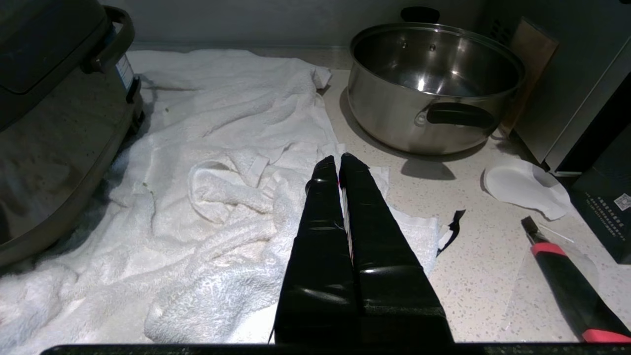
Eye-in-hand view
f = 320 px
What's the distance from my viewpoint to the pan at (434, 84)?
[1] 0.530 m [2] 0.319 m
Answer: 1
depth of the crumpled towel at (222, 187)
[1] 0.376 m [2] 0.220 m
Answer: 1
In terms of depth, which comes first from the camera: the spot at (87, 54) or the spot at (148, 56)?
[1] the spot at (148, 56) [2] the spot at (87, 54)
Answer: 2
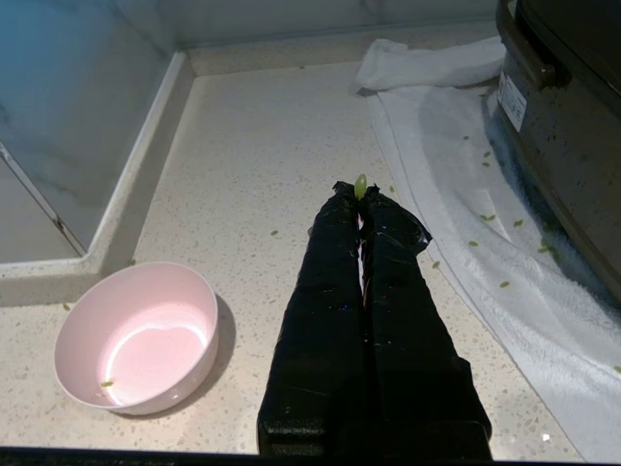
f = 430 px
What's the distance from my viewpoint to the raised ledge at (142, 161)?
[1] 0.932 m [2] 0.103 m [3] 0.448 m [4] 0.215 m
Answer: 3
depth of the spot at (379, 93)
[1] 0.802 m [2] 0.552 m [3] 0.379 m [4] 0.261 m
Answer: 2
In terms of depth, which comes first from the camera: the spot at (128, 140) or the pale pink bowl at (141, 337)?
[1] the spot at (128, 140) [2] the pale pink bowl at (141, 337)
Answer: 2
